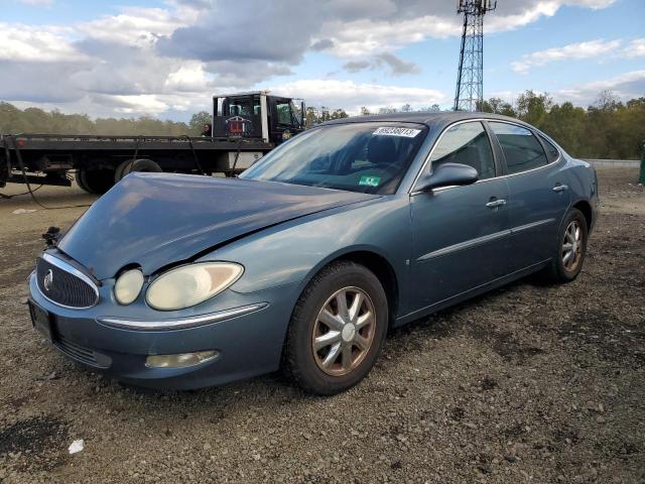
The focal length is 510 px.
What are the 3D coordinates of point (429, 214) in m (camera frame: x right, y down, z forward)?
(0.65, -0.17, 3.12)

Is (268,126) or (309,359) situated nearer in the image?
(309,359)

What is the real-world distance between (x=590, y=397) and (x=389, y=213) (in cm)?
144

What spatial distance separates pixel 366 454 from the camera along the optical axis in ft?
7.39

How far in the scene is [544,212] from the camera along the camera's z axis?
4.13 m

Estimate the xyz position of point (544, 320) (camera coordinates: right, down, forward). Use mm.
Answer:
(1649, 579, 3812)

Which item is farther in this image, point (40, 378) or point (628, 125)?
point (628, 125)

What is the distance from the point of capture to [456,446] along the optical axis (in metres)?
2.31

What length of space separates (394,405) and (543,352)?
3.99ft

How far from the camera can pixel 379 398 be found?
8.89 ft

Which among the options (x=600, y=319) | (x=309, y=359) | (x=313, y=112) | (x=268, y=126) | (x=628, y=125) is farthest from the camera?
(x=628, y=125)

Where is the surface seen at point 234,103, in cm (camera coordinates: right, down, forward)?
(-261, -410, 1520)

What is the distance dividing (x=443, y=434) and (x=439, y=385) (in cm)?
46

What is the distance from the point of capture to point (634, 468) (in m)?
2.15

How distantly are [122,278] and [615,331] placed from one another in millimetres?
3239

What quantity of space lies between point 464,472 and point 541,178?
2.77 metres

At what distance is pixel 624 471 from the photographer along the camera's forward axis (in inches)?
83.8

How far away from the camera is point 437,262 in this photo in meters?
3.18

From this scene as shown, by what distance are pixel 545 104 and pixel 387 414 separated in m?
66.6

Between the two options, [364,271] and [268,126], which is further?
[268,126]

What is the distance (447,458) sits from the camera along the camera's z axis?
2225 mm

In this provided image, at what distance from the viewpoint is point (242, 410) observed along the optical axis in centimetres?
261

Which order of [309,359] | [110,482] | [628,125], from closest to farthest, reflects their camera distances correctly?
[110,482], [309,359], [628,125]
